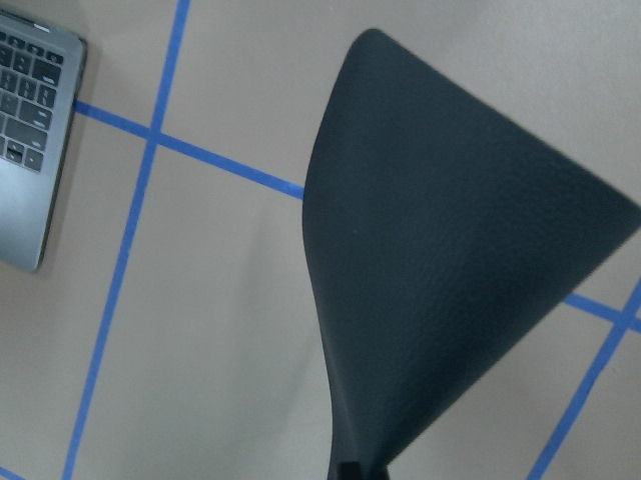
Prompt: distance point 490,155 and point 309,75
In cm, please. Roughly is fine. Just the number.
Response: 26

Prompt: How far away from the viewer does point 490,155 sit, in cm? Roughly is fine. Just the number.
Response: 12

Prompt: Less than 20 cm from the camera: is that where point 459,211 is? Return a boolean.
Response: true

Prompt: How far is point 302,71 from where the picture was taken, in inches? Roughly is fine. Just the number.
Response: 14

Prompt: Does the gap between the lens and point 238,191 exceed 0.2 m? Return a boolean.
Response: true

